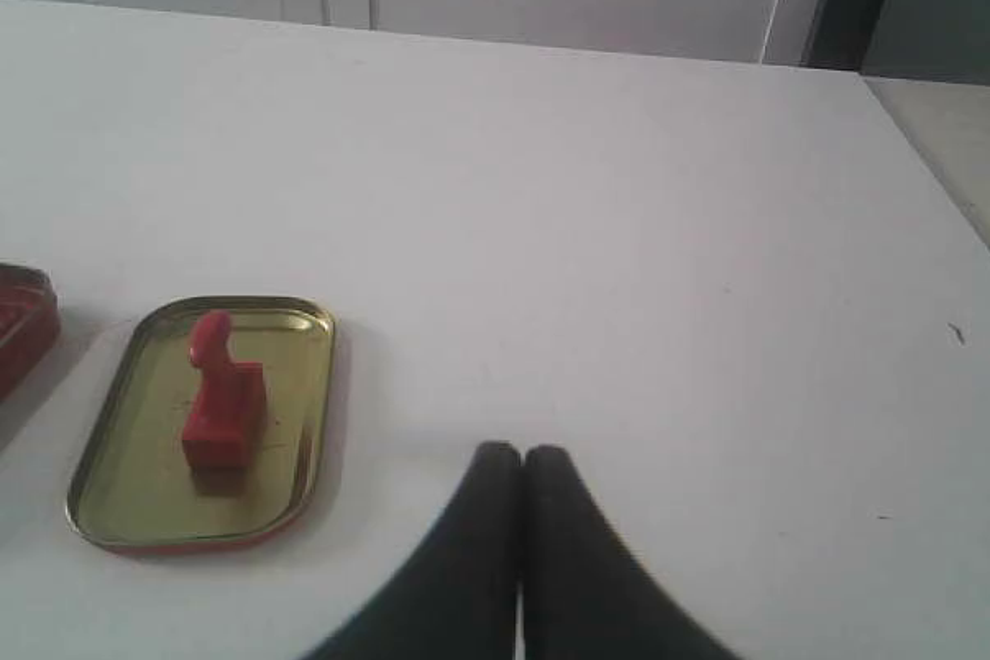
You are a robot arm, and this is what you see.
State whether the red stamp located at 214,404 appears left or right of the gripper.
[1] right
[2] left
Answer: [2] left
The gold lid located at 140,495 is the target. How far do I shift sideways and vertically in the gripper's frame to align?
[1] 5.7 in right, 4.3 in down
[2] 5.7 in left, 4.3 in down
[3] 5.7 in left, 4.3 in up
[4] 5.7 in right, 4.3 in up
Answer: [2] 5.7 in left, 4.3 in down
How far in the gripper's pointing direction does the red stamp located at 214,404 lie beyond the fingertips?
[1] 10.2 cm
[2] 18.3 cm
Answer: [2] 18.3 cm
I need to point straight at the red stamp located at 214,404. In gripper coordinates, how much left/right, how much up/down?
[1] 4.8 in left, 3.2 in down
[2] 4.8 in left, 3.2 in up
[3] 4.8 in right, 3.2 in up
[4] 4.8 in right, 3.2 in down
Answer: [1] 4.8 in left, 3.2 in down
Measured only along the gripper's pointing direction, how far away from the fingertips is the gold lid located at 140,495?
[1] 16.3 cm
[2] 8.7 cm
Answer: [1] 16.3 cm
